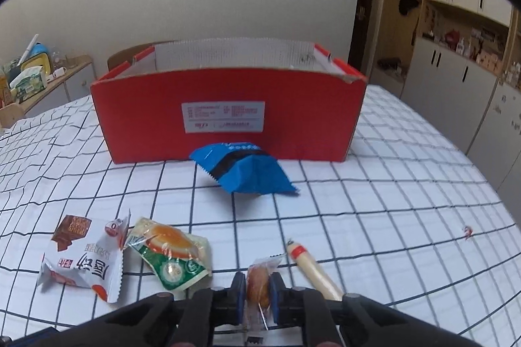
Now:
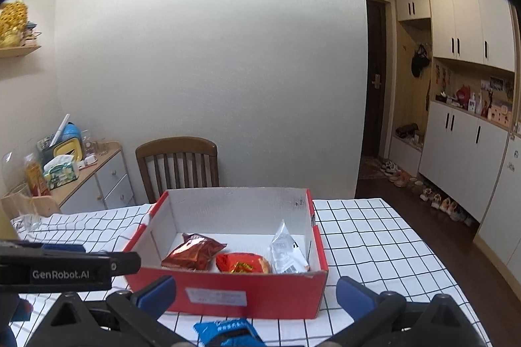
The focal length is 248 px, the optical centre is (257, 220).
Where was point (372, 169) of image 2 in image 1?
hidden
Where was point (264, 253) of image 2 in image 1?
hidden
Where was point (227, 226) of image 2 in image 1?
hidden
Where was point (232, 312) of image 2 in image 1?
hidden
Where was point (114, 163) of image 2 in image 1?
[84, 74]
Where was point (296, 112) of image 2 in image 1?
[281, 19]
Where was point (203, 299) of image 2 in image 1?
[204, 124]
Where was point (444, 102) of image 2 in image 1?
[431, 40]
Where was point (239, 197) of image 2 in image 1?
[238, 49]
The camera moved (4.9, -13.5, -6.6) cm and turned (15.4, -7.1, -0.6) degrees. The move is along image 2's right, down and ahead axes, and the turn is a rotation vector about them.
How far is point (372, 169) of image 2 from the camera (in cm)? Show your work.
Match in image 1: hidden, so can't triangulate
Depth by eye ~ 255.5 cm
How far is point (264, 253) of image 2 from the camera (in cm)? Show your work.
Match in image 1: hidden, so can't triangulate
Depth by eye ~ 44.9 cm
